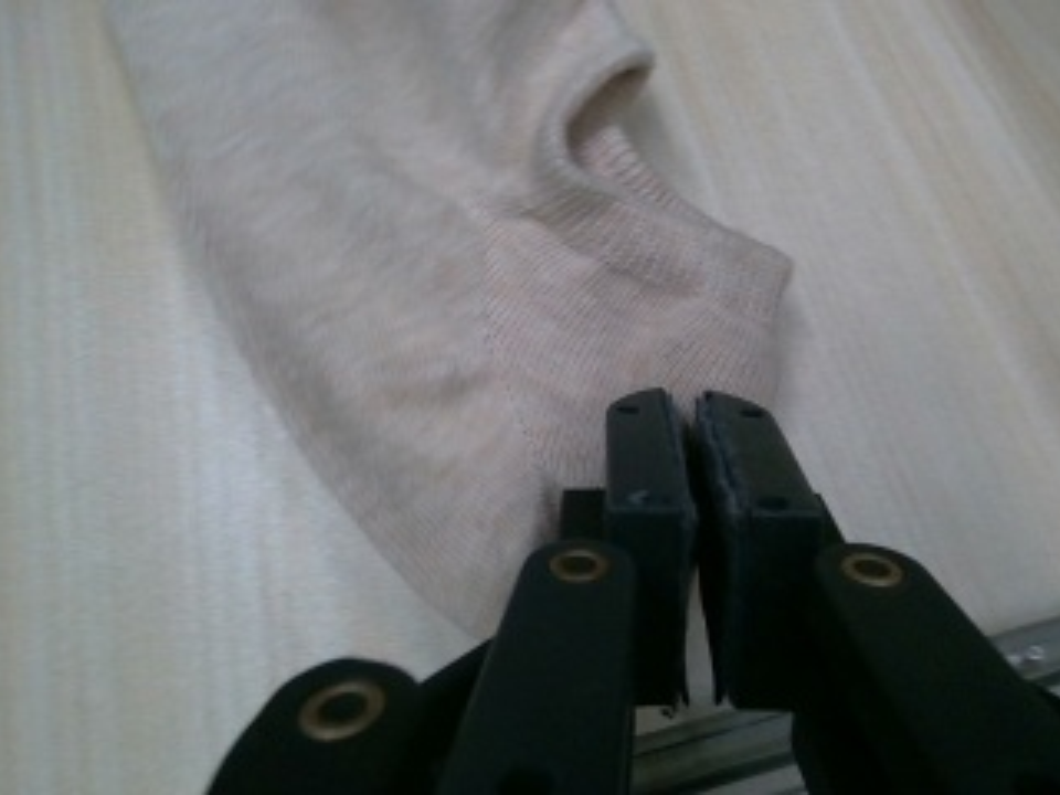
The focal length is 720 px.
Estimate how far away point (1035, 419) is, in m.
0.121
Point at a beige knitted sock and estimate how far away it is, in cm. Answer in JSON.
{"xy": [468, 279], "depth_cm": 11.5}
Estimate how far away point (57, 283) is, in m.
0.124
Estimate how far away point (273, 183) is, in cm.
12.3
